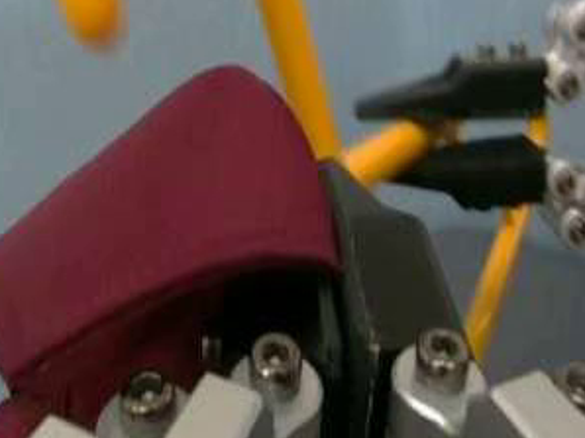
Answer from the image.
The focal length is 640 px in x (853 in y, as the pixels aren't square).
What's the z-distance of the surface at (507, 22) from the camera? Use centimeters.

65.5 centimeters

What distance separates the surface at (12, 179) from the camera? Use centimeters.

50.8 centimeters

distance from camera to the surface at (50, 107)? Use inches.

20.4 inches

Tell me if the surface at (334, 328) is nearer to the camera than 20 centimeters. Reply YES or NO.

YES

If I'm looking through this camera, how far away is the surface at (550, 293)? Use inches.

24.5 inches

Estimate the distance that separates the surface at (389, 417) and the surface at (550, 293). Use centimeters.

57.4 centimeters

